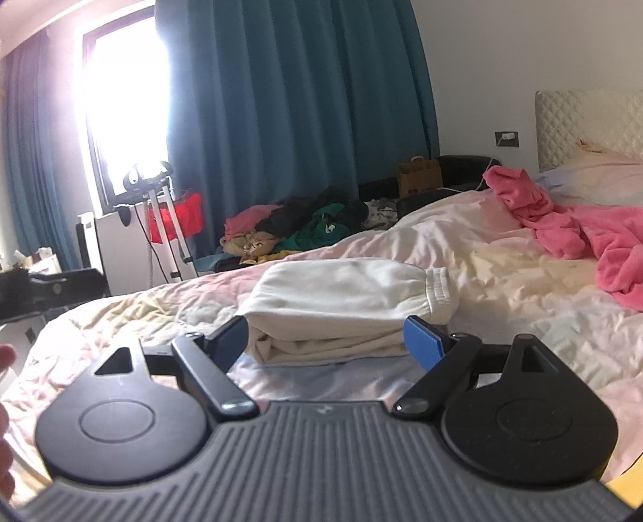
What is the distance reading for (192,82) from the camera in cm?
142.5

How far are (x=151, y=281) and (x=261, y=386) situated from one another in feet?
3.836

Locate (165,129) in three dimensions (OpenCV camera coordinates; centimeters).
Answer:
(-94.2, -70.9, 146.3)

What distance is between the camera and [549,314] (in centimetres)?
42.0

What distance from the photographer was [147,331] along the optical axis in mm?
582

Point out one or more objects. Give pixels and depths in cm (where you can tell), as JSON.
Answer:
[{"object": "pink garment", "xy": [582, 229], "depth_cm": 54.9}, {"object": "headboard", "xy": [590, 121]}]

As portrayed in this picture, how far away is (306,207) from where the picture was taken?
4.970 ft

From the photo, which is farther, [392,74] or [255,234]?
[392,74]

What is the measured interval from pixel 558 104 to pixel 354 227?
112.6cm

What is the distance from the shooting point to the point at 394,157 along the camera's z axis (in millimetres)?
1881

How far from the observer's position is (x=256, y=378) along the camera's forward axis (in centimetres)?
41.8

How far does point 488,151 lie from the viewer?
1.512 metres

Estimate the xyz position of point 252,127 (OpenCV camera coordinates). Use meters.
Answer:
(-0.438, -0.723, 1.613)

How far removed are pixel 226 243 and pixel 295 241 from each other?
0.425 meters

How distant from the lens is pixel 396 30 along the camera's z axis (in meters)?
1.622

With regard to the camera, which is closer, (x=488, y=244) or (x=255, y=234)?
(x=488, y=244)

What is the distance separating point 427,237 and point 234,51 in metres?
1.565

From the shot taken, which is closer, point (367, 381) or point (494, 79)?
point (367, 381)
